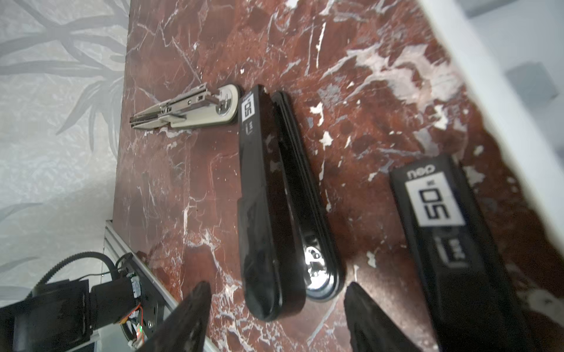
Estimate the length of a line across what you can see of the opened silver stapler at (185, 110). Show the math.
Actual span ≈ 4.5 cm
Edge pixels: (183, 94), (188, 128)
Apparent span = √((188 − 183)² + (128 − 94)²) = 34 px
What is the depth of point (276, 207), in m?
0.11
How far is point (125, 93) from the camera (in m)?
0.50
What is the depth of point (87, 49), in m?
0.51
